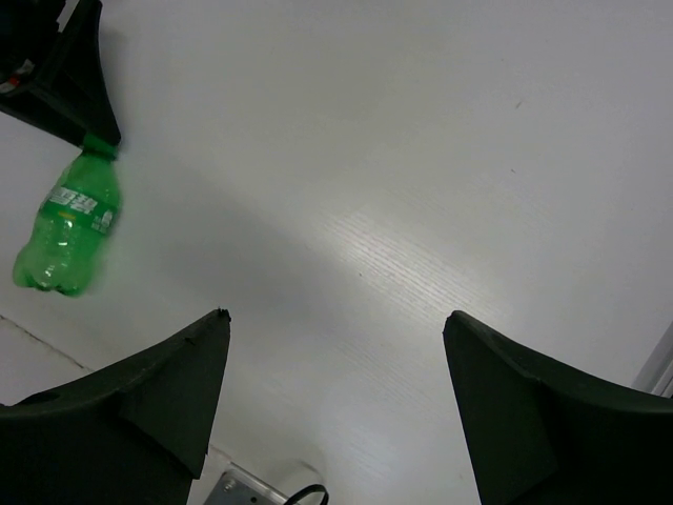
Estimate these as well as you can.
Q1. For the bottle seen at <65, 231> and the spot at pixel <480, 267>, whose distance to the camera is larger?
A1. The spot at pixel <480, 267>, it's more distant.

Q2. Could you estimate how far the spot at pixel <334, 184> is from the camera, in metres?
A2. It's about 0.43 m away.

Q3. Depth of the spot at pixel <351, 54> from the viewer, in metres?
A3. I'd say 0.43 m.

Q4. How far do you reckon the bottle seen at <65, 231> is from the spot at pixel <334, 184>, in metres?
A4. About 0.25 m apart.

